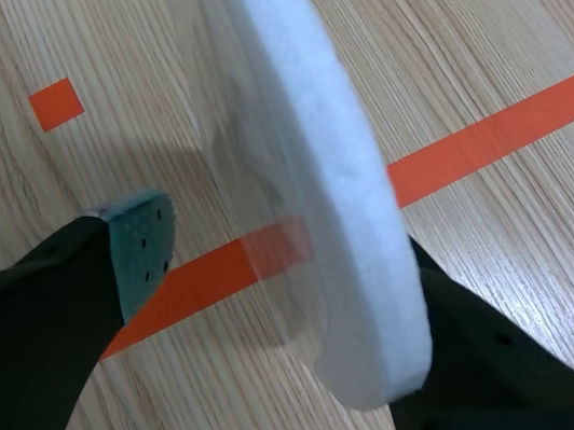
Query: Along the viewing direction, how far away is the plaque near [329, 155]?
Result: ~61 millimeters.
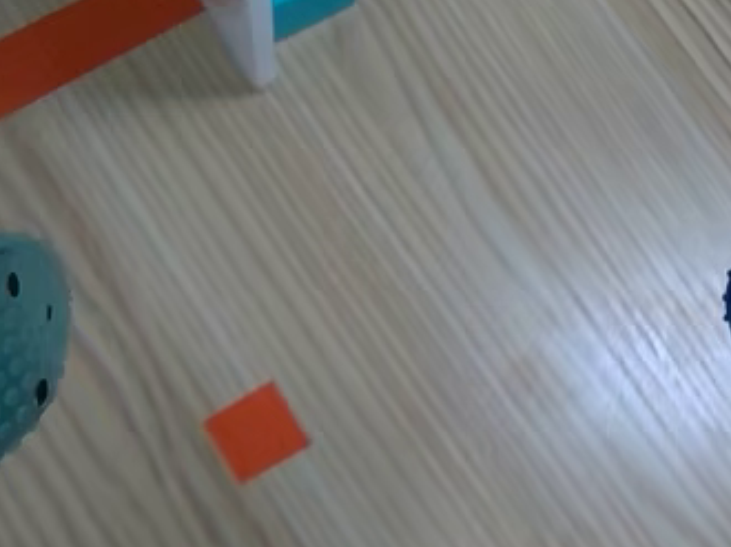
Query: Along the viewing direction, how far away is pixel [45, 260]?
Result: ~120 millimeters.
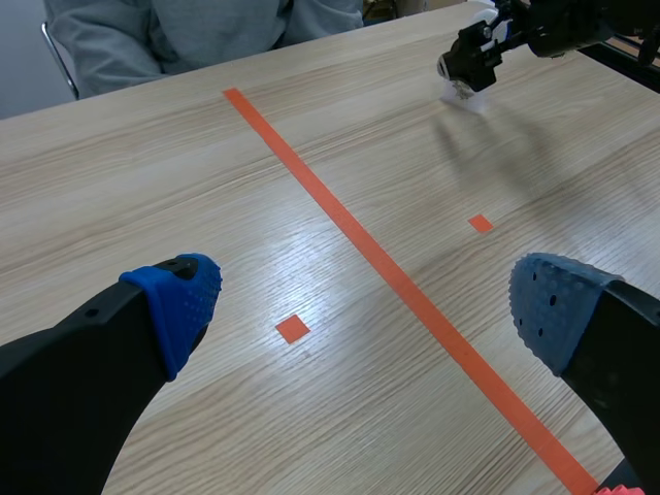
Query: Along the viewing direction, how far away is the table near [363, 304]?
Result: ~339 millimeters.
